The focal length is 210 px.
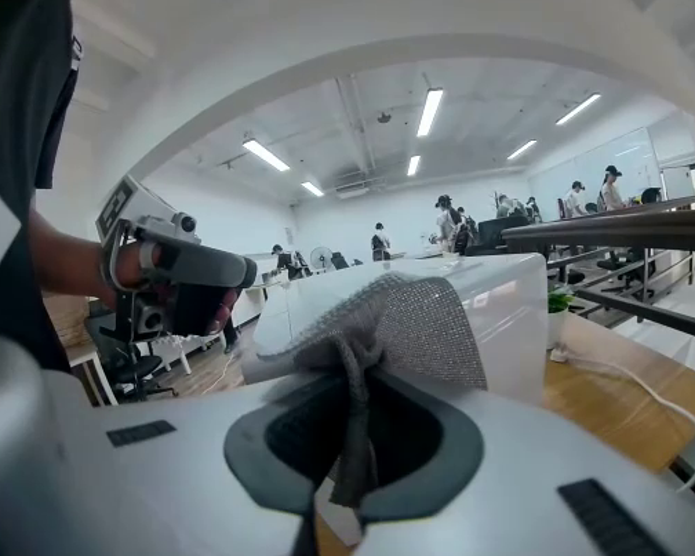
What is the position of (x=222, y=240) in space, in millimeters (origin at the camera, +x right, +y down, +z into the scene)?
(-2426, -689, 3721)

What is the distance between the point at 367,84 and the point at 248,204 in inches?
139.21

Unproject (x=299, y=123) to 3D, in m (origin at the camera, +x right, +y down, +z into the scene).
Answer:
(-0.861, -2.616, 3.013)

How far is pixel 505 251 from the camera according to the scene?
3.250ft

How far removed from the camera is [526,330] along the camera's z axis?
0.174 meters

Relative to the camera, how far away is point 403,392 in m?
0.079

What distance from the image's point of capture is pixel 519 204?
305.0cm

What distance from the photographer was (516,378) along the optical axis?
177 millimetres

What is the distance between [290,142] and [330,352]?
4.498 meters

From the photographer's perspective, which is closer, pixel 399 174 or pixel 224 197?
pixel 224 197

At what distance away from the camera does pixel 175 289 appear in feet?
0.575

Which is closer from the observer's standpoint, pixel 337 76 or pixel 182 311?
pixel 182 311

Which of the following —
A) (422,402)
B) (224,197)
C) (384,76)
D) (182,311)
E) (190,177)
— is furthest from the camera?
(224,197)

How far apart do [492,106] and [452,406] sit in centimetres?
549.0

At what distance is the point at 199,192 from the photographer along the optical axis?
124.75 inches

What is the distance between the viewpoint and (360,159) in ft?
15.464

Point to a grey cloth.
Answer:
(399,313)

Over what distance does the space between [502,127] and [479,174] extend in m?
1.448
